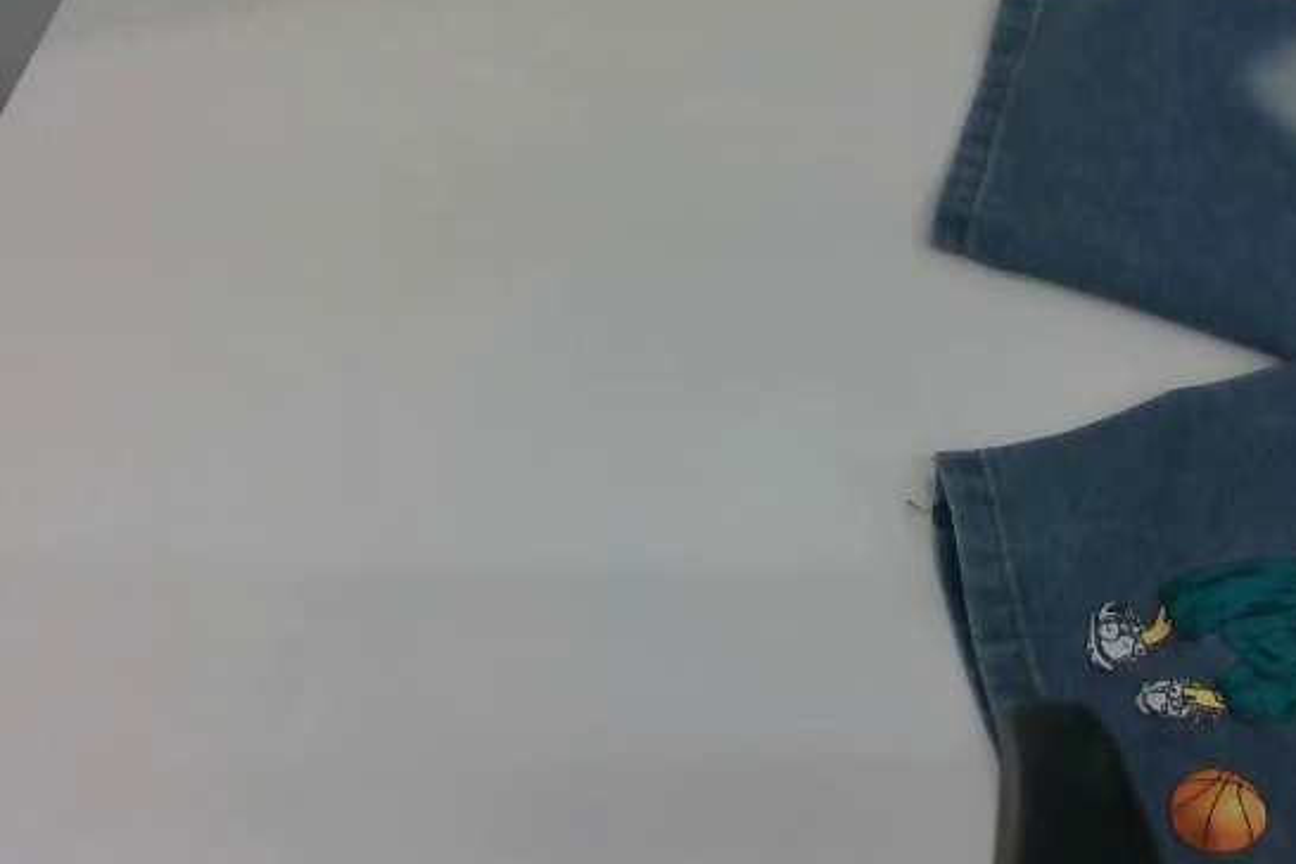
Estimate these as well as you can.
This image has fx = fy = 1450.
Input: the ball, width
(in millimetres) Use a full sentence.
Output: Side to side, the width of the ball is about 28 millimeters.
